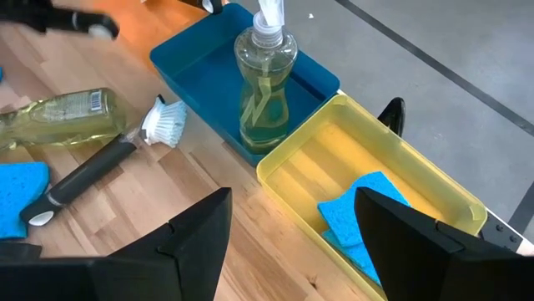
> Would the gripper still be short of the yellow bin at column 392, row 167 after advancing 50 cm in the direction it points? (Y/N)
N
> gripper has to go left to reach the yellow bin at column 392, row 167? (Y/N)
N
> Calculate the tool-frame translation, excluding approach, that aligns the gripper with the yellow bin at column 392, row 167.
17.6 cm to the right, then 11.7 cm down
